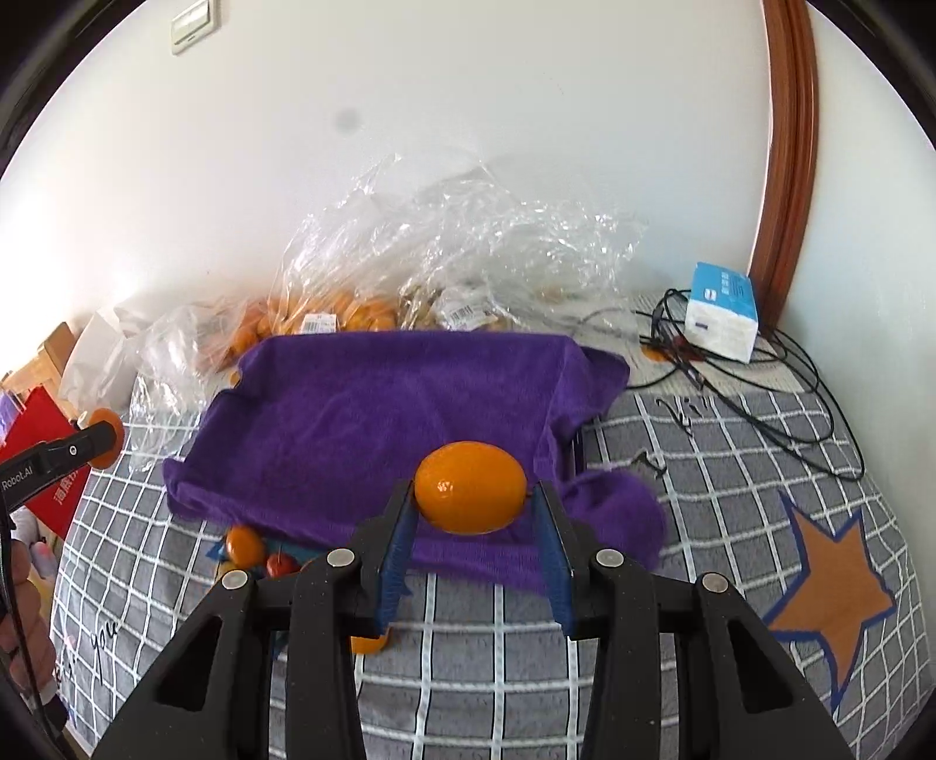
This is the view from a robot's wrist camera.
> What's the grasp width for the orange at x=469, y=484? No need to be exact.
~0.03 m
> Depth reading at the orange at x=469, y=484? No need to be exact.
~0.11 m
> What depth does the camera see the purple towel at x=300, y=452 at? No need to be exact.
~0.28 m
